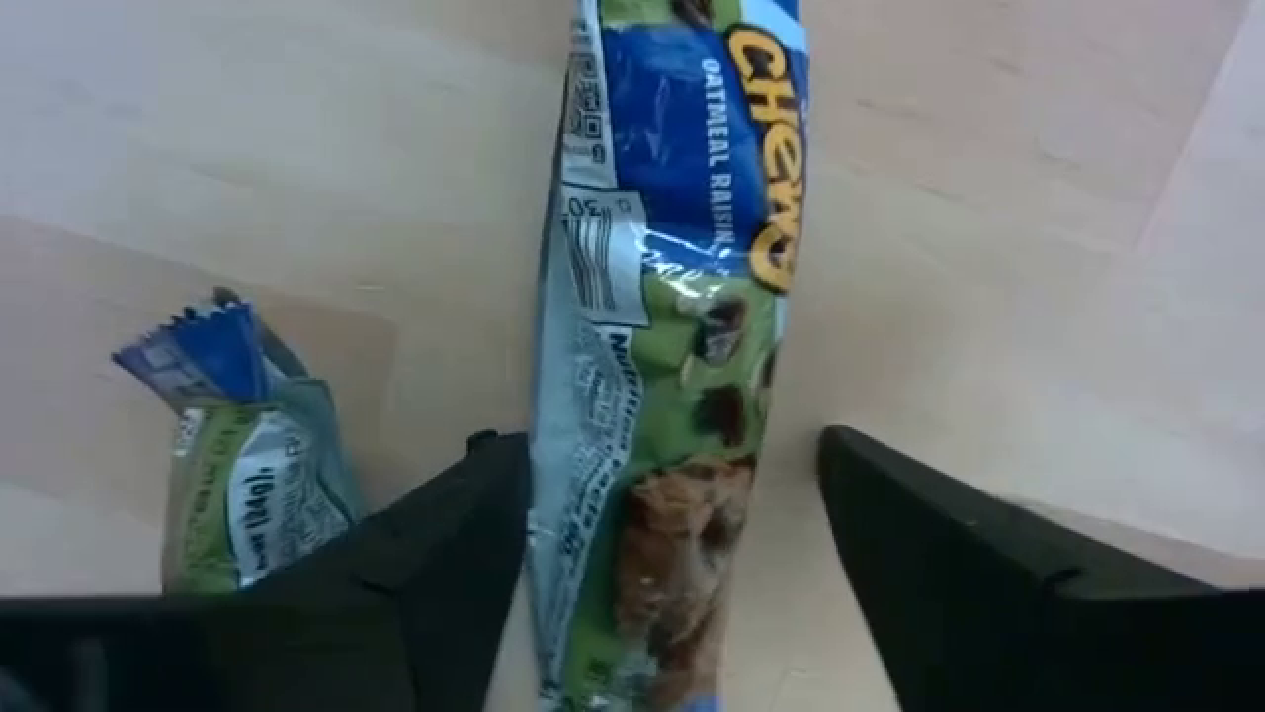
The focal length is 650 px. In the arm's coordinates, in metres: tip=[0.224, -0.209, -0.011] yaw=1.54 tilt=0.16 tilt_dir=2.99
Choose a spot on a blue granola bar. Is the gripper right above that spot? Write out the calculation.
Blue granola bar: at (663, 297)
Spot straight below the gripper: (691, 460)
Offset right in the image ≈ -0.007 m
Offset up in the image ≈ 0.030 m
Image right, in the arm's axes = (cos(yaw), sin(yaw)) = (cos(1.54), sin(1.54)) = (0.031, 1.000)
Image up, in the arm's axes = (-sin(yaw), cos(yaw)) = (-1.000, 0.031)
Move = offset right · image right + offset up · image up = -0.007 · (0.031, 1.000) + 0.030 · (-1.000, 0.031) = (-0.030, -0.006) m
Goal = tip + move = (0.224, -0.209) + (-0.030, -0.006) = (0.194, -0.215) m
Distance to move = √((-0.030)² + (-0.006)²) = 0.031 m
Lined up (within 0.02 m)? 0.031 ≥ 0.02, so no
